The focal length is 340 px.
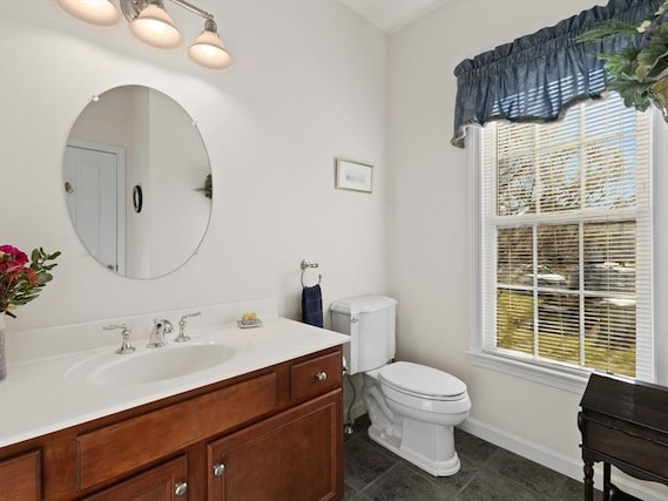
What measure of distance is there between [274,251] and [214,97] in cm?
85

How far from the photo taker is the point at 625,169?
169 centimetres

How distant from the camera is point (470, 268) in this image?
2.20 metres

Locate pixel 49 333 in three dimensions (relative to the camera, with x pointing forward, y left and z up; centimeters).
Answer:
(120, 105, -31)

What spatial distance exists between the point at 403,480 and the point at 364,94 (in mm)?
2445

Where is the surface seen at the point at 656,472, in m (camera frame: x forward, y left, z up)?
(1.19, -1.11, -0.76)

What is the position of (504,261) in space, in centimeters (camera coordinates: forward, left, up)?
(211, -105, -6)

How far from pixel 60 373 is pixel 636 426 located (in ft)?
6.51

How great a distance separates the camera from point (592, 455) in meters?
1.33

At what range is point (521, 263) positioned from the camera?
2.04m

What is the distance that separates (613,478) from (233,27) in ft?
9.70

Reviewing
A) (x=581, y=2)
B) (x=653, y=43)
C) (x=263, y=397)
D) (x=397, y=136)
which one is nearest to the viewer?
(x=653, y=43)

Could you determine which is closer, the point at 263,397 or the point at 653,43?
the point at 653,43

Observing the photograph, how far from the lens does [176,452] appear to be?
1.00m

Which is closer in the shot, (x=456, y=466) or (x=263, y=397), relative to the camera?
(x=263, y=397)

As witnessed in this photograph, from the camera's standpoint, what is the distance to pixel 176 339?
1435 millimetres

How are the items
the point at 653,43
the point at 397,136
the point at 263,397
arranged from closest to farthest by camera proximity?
the point at 653,43, the point at 263,397, the point at 397,136

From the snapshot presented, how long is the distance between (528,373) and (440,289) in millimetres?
699

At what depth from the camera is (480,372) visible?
218cm

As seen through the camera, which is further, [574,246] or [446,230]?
[446,230]

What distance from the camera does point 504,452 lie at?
2037 millimetres

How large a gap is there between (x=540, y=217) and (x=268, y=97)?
169cm

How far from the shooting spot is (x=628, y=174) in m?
1.68
